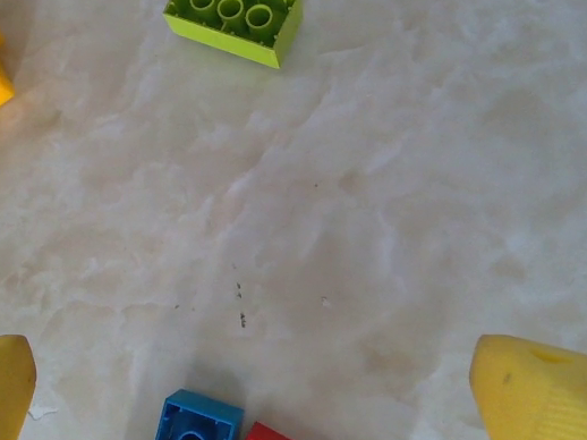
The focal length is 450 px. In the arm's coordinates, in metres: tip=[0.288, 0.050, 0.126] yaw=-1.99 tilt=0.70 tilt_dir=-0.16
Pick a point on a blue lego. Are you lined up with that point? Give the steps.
Blue lego: pixel (198, 425)
Going straight down, the gripper lands at: (305, 321)
Gap right in the image ≈ -0.044 m
Gap up in the image ≈ -0.043 m
Image right, in the arm's axes = (cos(yaw), sin(yaw)) = (cos(-1.99), sin(-1.99)) = (-0.407, -0.913)
Image up, in the arm's axes = (-sin(yaw), cos(yaw)) = (0.913, -0.407)
Move = gap right · image right + gap up · image up = -0.044 · (-0.407, -0.913) + (-0.043) · (0.913, -0.407) = (-0.021, 0.058) m
New position = tip + move = (0.288, 0.050) + (-0.021, 0.058) = (0.267, 0.108) m
Length of the move = √((-0.021)² + 0.058²) = 0.062 m
Lined up (within 0.02 m)? 0.062 ≥ 0.02, so no
